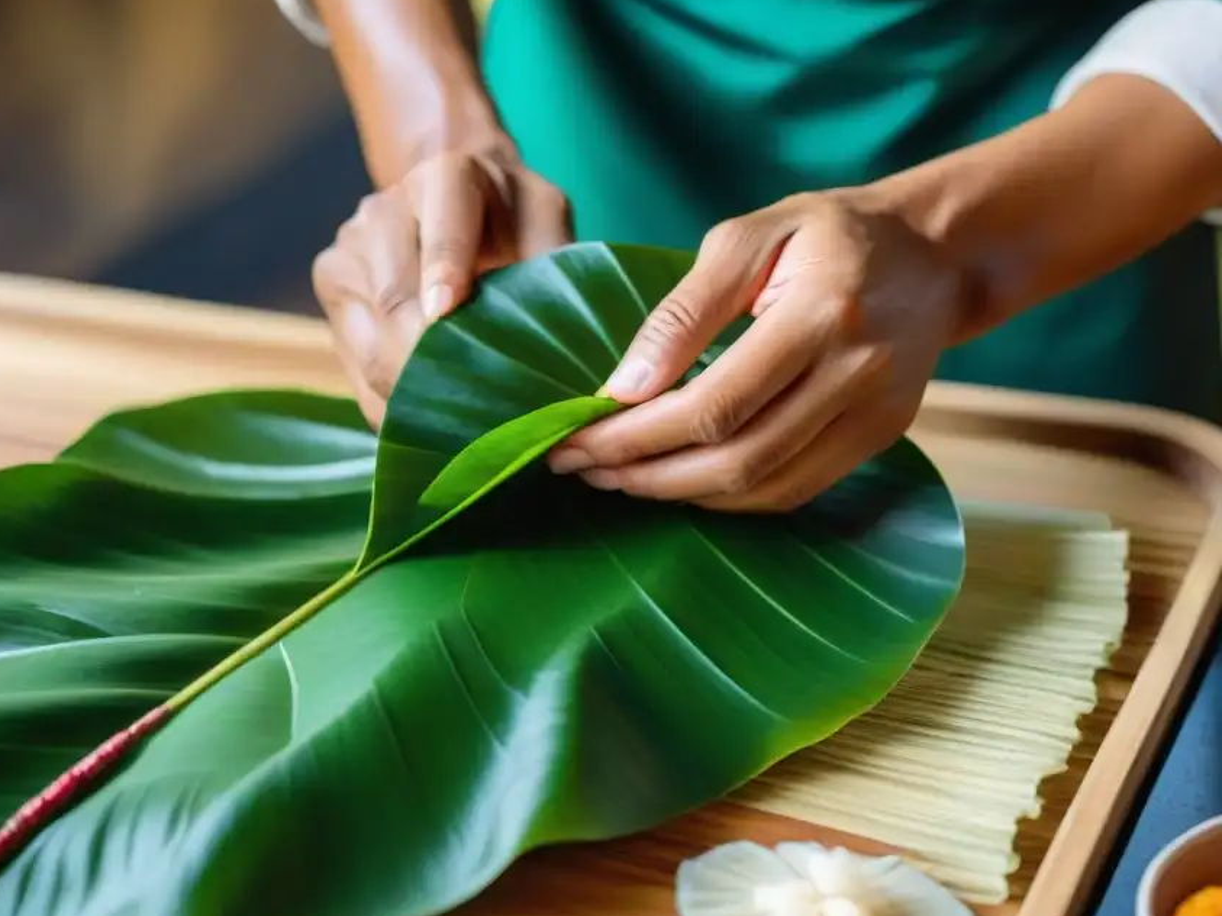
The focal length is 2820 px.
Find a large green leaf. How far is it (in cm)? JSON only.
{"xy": [371, 673], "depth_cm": 74.6}
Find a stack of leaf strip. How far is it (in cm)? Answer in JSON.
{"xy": [979, 706], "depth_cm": 77.7}
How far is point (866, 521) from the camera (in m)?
0.83
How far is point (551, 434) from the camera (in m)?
0.79
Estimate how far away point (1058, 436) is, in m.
0.93
